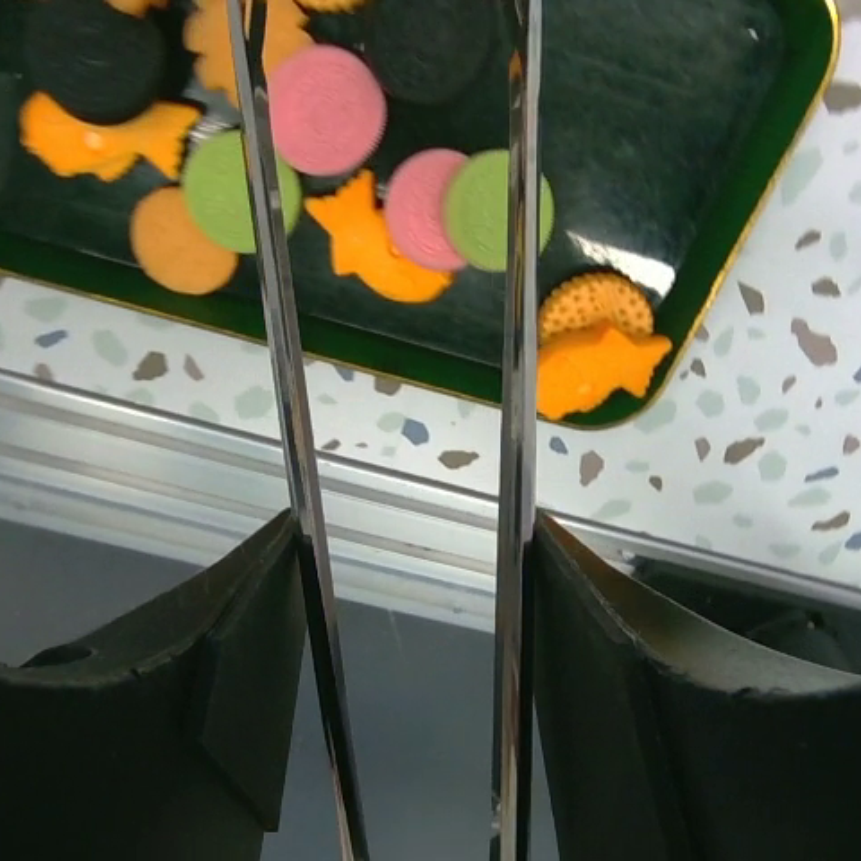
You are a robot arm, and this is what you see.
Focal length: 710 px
If the robot moves its gripper to the right, does the gripper move away from the orange cookie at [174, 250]? Yes or no? -> yes
Say left or right: where is the gripper relative to the dark round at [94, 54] in the picture? -> right
To bring the tray at [677, 99] to the orange cookie, should the robot move it toward the left or the right side of the image? -> left
